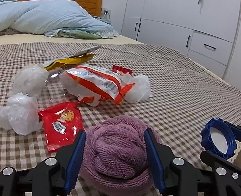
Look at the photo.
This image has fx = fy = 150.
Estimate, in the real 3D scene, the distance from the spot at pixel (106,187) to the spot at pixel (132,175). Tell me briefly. Straight line: 0.022 meters.
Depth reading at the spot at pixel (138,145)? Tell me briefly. Roughly 0.108 meters.
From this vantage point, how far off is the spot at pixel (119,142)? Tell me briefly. The camera is 0.106 meters from the spot at pixel (119,142).
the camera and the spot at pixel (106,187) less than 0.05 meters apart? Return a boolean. false
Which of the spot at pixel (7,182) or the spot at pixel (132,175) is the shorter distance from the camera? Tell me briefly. The spot at pixel (7,182) is closer.
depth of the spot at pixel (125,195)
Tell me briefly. Roughly 0.096 meters.
